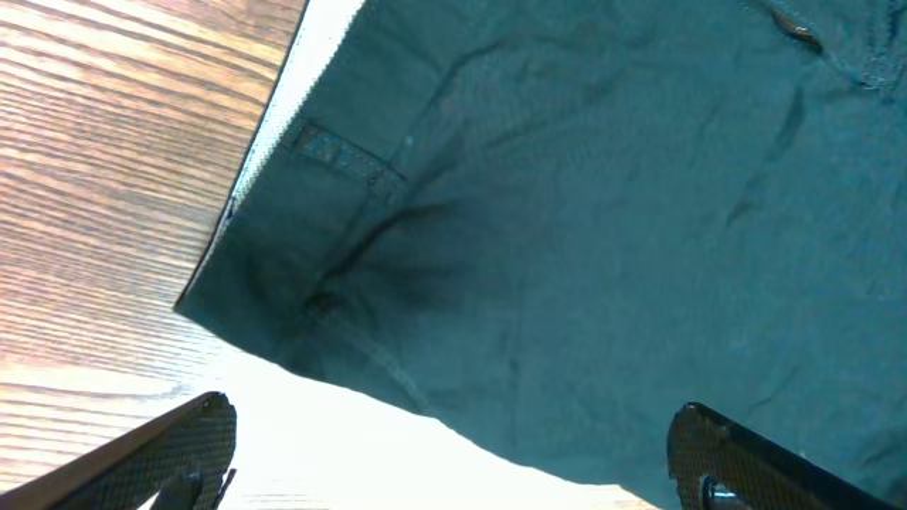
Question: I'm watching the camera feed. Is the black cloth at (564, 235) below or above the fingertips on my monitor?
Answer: above

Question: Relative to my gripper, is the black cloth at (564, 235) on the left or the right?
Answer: right

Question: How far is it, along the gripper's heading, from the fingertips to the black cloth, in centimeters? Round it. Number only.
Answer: 13

